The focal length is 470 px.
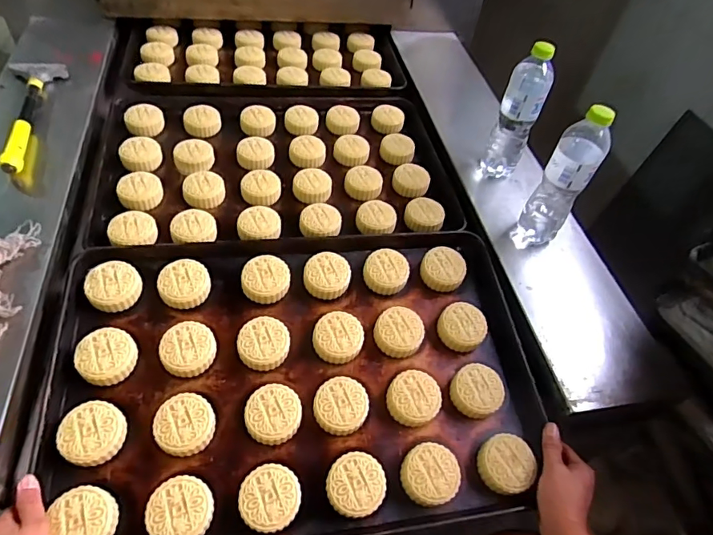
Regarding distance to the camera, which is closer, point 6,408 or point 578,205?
point 6,408

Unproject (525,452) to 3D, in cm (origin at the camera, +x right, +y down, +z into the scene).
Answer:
(20.5, 22.3, 57.3)

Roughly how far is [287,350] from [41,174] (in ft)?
1.663

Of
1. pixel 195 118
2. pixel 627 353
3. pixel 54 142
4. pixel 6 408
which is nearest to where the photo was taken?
pixel 6 408

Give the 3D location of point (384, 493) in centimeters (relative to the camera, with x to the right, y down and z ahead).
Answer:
(3.1, 25.4, 53.2)

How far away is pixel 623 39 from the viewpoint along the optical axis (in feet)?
4.337

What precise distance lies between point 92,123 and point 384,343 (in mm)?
669

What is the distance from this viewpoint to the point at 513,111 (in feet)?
2.485

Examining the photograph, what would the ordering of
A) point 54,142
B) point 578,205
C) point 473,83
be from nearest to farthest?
point 54,142 < point 473,83 < point 578,205

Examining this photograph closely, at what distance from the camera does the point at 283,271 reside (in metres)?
0.668

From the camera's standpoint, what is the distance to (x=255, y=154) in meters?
0.850

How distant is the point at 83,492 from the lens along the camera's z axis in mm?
494

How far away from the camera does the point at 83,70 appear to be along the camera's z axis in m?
0.937

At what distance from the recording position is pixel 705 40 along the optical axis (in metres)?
1.105

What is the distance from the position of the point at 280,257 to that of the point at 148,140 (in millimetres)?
348

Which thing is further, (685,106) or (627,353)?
(685,106)

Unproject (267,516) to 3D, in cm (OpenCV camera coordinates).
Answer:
(-9.4, 26.5, 50.4)

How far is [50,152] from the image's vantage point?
0.781 meters

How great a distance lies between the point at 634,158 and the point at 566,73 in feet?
1.196

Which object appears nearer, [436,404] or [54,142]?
[436,404]

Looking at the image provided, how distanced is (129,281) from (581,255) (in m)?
0.688

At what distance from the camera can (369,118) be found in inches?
38.69

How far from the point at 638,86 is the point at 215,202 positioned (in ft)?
3.873
